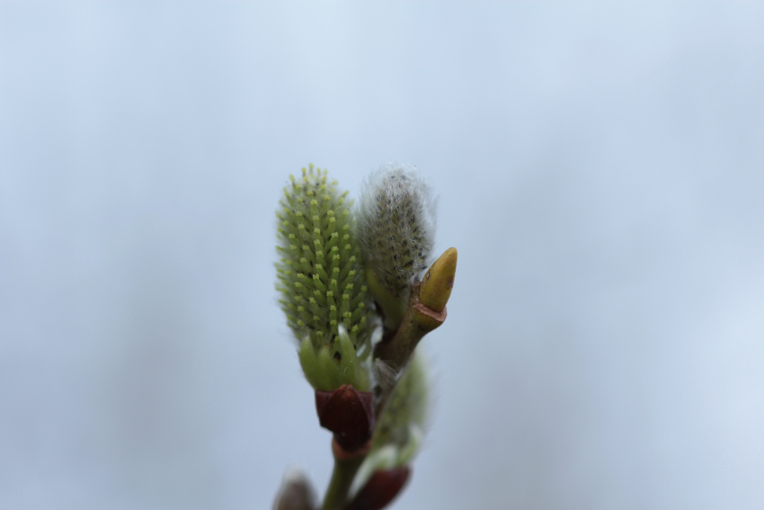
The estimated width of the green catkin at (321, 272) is 1.0 cm.
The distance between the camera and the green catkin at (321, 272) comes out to 9.6 cm.
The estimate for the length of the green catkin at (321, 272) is 2.5 cm.
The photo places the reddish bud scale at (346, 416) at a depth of 9.7 cm.
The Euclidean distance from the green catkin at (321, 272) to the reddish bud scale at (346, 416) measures 1.7 cm.
